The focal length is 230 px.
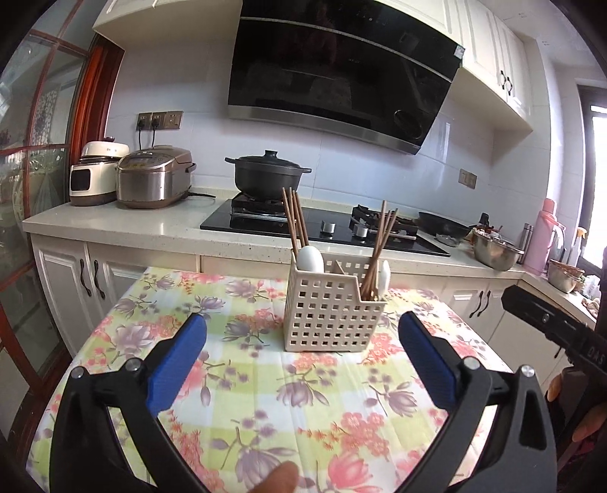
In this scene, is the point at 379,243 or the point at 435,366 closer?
the point at 435,366

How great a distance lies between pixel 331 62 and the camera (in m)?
0.665

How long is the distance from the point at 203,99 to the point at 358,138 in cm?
73.3

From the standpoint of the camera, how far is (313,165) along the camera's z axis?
103.6cm

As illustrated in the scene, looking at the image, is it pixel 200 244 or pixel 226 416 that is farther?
pixel 200 244

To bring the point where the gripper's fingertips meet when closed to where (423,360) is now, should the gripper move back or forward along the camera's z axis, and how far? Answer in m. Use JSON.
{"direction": "back", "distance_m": 0.048}

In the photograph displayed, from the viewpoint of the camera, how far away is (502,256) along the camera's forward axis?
64.2 cm

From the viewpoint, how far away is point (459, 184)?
46.02 inches

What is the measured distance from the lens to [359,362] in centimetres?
34.2

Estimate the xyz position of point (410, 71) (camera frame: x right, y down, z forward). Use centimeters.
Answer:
(43.5, -72.0, 66.4)

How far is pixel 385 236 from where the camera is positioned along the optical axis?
0.379 meters

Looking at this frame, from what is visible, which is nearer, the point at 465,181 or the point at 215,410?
the point at 215,410

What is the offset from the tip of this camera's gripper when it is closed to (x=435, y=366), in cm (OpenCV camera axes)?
(5.2, 1.1, -5.7)

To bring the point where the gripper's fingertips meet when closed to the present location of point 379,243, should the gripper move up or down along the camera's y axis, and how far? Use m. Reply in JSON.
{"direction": "up", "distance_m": 0.045}

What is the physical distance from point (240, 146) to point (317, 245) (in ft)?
2.203

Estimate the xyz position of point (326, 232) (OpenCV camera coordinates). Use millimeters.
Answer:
(66, -48, 650)

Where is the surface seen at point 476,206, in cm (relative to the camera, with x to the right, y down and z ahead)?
(116.7, -29.0, 123.8)

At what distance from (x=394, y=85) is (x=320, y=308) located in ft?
3.024

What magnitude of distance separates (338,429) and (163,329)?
31.0cm

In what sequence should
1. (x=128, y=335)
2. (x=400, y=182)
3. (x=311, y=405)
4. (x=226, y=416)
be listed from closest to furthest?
(x=226, y=416) < (x=311, y=405) < (x=128, y=335) < (x=400, y=182)

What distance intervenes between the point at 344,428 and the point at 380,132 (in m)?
1.051

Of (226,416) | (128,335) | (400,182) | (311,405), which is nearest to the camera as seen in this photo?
(226,416)

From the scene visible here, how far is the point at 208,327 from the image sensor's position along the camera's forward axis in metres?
0.364

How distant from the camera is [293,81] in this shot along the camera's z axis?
2.399 ft

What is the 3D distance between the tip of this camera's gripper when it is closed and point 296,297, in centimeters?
18.1

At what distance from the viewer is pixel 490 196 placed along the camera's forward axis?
1177 millimetres

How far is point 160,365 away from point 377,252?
347 millimetres
